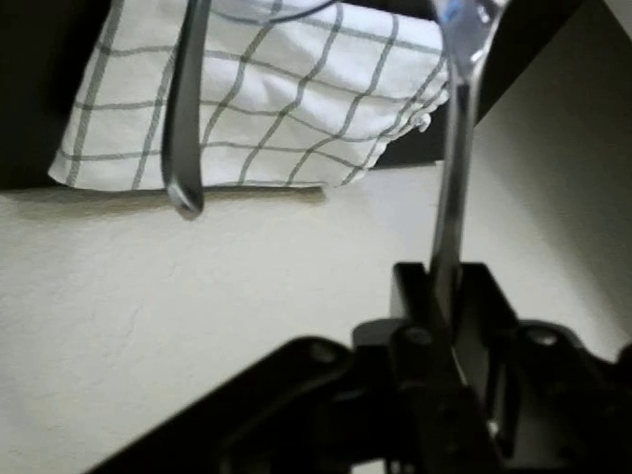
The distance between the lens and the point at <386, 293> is 50 cm.
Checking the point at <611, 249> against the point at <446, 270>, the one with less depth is the point at <446, 270>.
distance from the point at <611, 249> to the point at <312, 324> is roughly 32 cm
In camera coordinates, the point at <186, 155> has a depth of 18 cm.
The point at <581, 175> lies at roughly 67 cm from the camera.
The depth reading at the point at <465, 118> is 15 cm.
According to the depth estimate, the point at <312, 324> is 46 cm from the camera.
